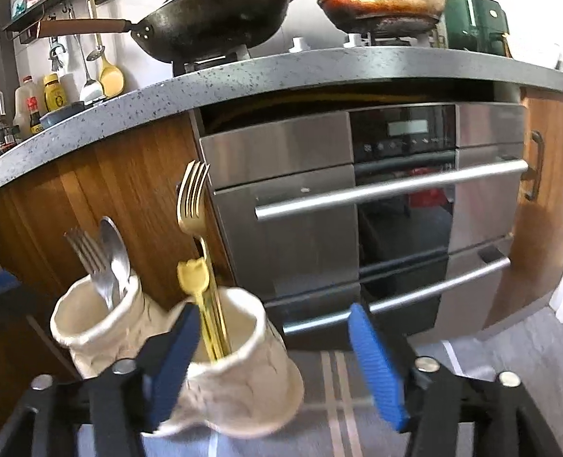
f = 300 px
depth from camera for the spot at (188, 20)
41.7 cm
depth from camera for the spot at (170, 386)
7.6 cm
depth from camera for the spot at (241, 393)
17.9 cm
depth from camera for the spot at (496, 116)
40.2 cm
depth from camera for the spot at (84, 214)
38.0 cm
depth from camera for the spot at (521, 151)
43.9 cm
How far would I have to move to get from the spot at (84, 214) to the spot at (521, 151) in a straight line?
79.8 cm
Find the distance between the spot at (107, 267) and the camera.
21.2 cm
